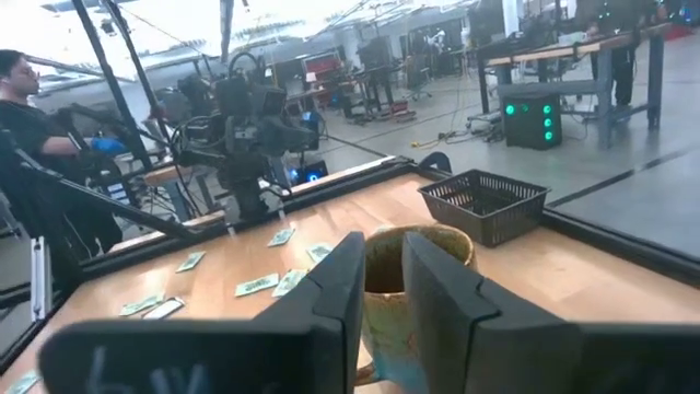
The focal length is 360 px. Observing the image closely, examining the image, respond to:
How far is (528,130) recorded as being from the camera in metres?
3.450

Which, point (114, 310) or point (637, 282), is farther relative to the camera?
point (114, 310)

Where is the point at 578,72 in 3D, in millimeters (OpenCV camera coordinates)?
(2253, -1180, 3410)

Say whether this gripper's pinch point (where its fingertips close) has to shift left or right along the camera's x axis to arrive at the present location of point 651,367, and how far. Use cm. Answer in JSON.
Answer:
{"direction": "right", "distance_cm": 1.9}

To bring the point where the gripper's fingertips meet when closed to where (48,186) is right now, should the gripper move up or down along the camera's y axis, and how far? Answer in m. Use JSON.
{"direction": "up", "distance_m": 0.031}

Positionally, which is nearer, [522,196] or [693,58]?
[522,196]

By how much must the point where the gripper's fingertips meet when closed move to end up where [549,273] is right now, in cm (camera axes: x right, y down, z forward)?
(20.7, 6.7, 26.8)

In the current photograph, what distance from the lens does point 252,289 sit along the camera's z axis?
498 millimetres

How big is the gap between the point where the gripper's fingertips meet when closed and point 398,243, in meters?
0.206

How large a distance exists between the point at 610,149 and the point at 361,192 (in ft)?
10.302

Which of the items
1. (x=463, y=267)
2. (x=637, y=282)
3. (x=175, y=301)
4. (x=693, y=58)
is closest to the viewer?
(x=463, y=267)

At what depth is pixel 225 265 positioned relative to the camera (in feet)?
1.953

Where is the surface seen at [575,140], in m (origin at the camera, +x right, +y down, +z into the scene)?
(2.210, -0.512, 3.383)

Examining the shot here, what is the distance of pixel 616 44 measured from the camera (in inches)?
109.80

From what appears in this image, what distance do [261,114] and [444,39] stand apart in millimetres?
4745

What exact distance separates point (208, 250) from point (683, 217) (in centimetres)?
238.7

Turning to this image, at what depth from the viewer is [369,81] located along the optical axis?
482.2cm

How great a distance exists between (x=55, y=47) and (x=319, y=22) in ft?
9.304

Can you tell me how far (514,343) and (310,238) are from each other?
1.884ft

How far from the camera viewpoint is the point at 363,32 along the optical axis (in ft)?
15.253

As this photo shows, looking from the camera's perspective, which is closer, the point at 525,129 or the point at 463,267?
the point at 463,267

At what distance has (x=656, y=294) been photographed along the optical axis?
12.31 inches

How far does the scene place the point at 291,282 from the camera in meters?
0.486

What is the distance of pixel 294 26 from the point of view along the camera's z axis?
4.528 meters

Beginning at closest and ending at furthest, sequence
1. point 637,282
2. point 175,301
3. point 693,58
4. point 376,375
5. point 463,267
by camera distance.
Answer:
point 463,267 < point 376,375 < point 637,282 < point 175,301 < point 693,58

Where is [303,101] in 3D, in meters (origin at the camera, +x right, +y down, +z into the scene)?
(-0.598, -1.249, 4.770)

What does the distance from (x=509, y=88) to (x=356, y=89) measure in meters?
1.983
